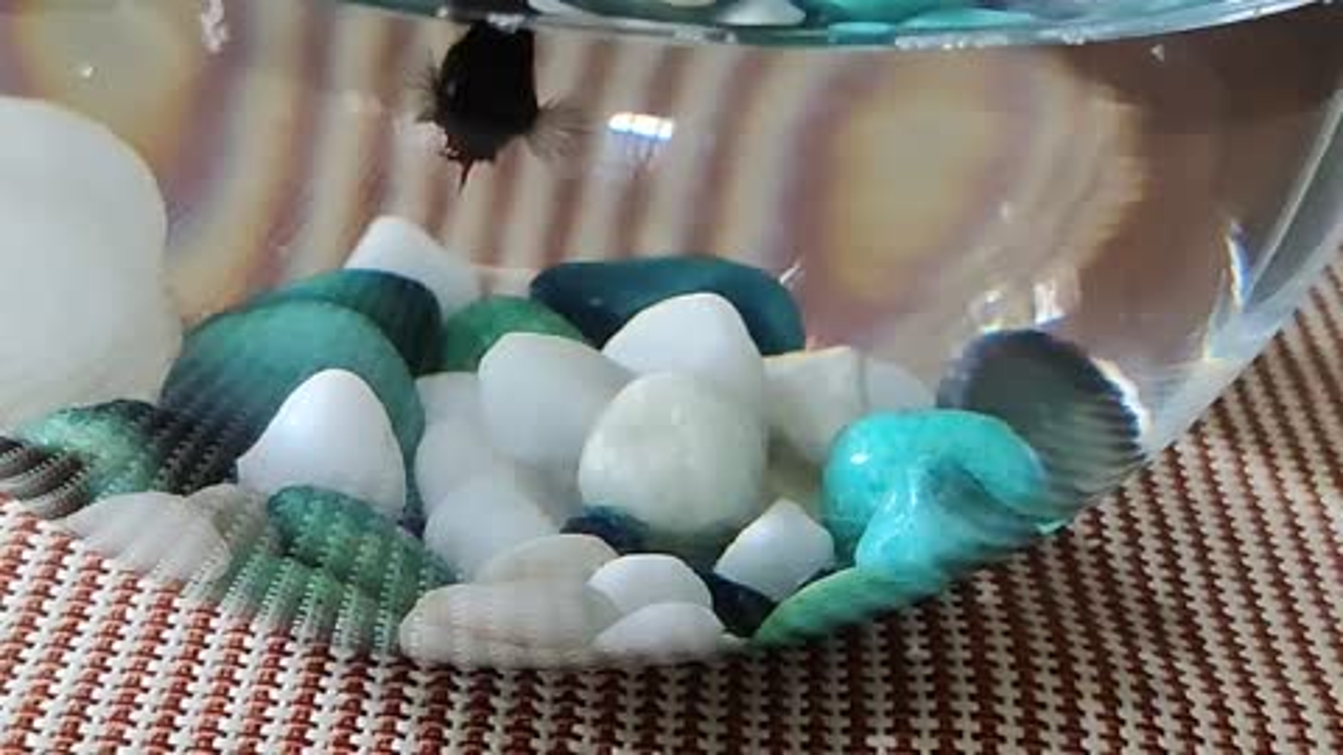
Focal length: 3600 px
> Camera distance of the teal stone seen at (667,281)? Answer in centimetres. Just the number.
39
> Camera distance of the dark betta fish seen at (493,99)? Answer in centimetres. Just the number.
37
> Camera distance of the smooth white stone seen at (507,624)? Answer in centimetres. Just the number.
40
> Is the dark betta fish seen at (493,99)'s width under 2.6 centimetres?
Yes.
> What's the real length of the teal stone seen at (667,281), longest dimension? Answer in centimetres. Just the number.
3
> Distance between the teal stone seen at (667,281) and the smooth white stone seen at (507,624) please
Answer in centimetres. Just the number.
4
